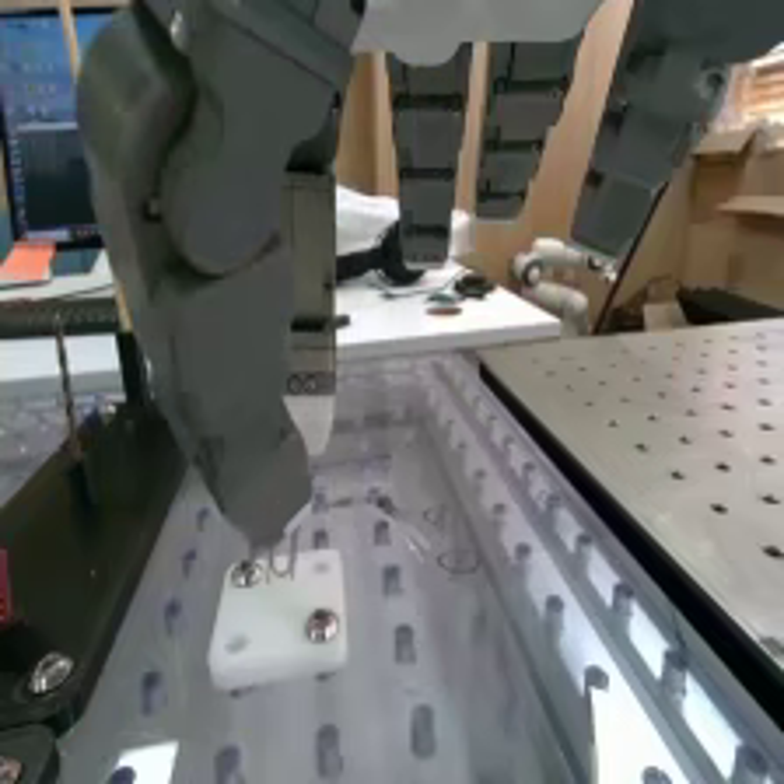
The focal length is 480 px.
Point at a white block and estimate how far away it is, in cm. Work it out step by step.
Location: (264, 656)
Edges: (217, 615), (346, 602)
Size in the image = √((346 - 217)² + (615 - 602)²) = 130 px
Actual size ≈ 3.9 cm
Distance = focal length × actual size / size in the image = 480 × 3.9 / 130 = 14.4 cm
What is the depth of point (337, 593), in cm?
15.2
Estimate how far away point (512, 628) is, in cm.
15.0
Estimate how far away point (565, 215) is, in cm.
271.9
